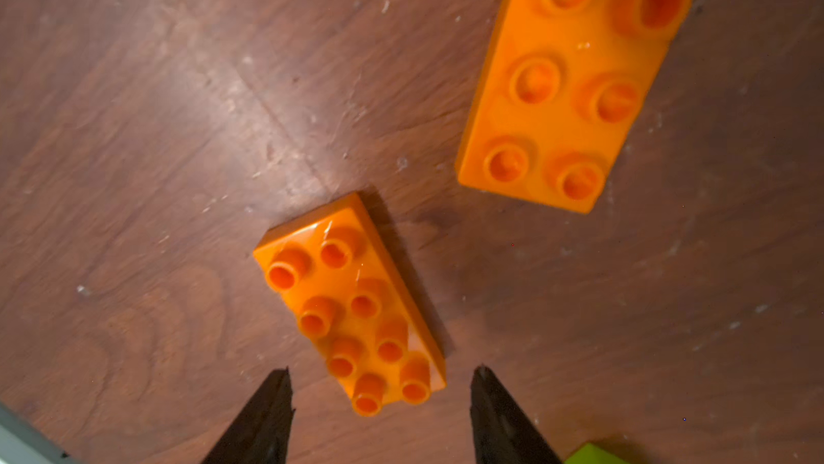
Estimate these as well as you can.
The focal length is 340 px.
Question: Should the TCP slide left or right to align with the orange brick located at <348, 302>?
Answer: left

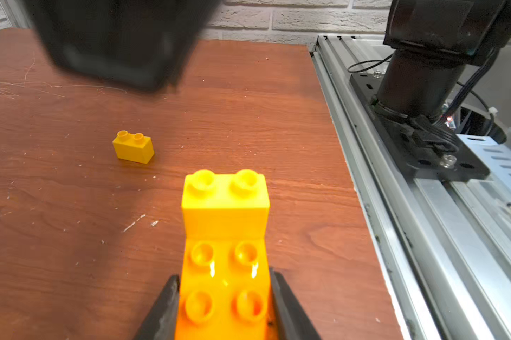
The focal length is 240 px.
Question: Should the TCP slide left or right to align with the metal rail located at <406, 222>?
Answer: right

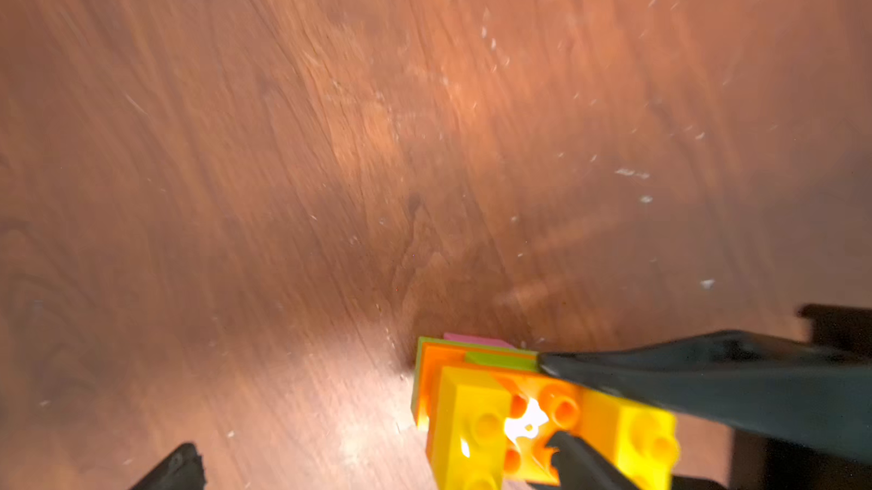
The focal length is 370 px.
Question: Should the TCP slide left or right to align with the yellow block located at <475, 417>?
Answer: right

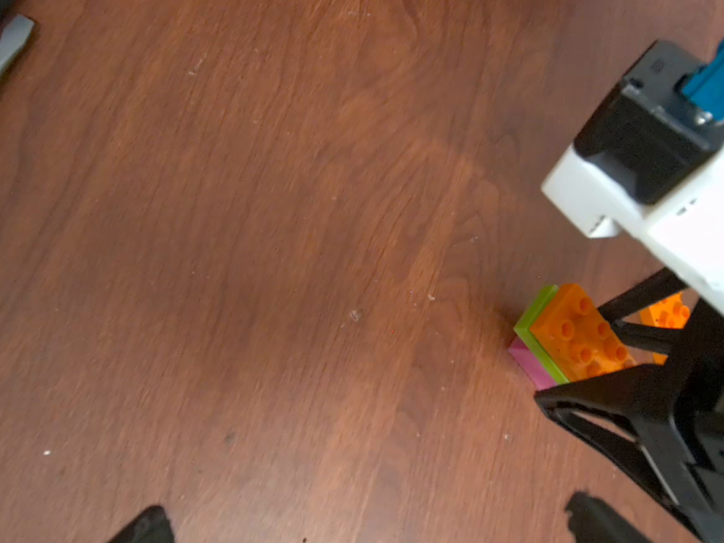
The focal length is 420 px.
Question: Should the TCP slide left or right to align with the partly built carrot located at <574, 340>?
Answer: right

